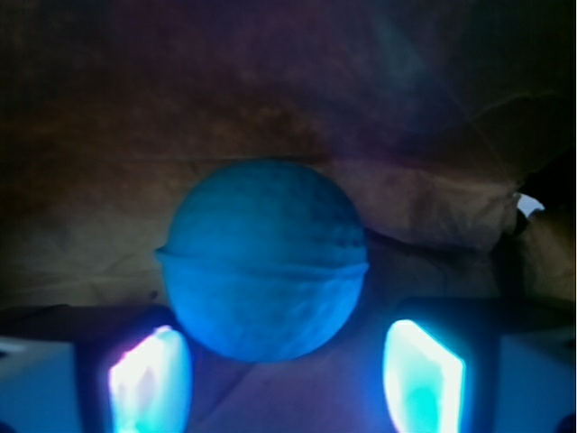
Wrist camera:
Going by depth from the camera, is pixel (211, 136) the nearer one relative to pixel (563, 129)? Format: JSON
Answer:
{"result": false}
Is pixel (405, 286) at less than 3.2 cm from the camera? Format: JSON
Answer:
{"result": false}
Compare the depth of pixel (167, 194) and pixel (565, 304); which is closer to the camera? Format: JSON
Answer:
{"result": "pixel (565, 304)"}
